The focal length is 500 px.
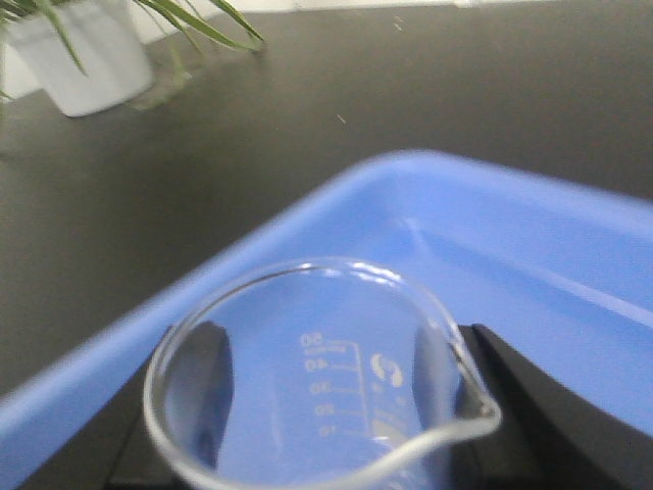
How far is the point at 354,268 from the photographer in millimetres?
119

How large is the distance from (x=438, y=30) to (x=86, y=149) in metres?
0.438

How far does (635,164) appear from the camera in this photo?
0.289m

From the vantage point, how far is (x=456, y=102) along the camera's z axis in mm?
429

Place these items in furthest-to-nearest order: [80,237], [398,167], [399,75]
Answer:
[399,75] > [80,237] > [398,167]

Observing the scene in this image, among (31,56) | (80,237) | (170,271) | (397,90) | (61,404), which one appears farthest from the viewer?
(31,56)

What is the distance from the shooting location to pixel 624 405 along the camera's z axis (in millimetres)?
174

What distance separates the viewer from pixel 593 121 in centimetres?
34.2

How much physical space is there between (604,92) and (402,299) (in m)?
0.340

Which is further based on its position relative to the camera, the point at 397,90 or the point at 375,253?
the point at 397,90

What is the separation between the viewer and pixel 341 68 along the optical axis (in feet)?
1.951

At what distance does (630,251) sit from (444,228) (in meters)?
0.087

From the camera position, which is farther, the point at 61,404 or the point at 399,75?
the point at 399,75

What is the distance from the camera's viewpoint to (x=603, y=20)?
1.629 ft

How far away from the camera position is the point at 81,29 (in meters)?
0.620

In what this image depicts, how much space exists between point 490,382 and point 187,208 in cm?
32.5

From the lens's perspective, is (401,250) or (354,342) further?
(401,250)

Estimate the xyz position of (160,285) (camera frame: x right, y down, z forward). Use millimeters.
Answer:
(-100, 35, 304)

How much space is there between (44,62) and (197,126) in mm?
256

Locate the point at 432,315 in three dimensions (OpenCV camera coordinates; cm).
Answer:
(2.4, 2.0, 11.3)

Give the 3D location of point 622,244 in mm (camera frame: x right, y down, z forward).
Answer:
(106, 6, 182)

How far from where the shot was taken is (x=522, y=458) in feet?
0.248

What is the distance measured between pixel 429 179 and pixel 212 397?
17.2 cm
